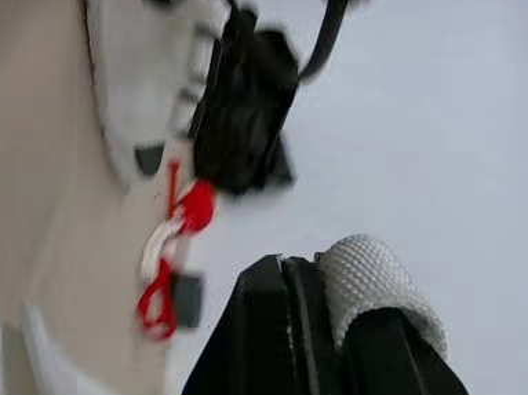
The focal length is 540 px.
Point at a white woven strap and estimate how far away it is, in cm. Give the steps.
Position in the image: (372, 281)
Endpoints: (329, 314), (421, 293)
Size in pixels = sqrt((421 - 329)^2 + (314 - 293)^2) = 94 px
Real size ≈ 1.2 cm
Depth = focal length * real size / size in pixels = 540 * 1.2 / 94 = 6.9 cm
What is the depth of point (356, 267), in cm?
7.4
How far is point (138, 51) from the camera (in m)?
0.29
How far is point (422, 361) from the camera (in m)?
0.06
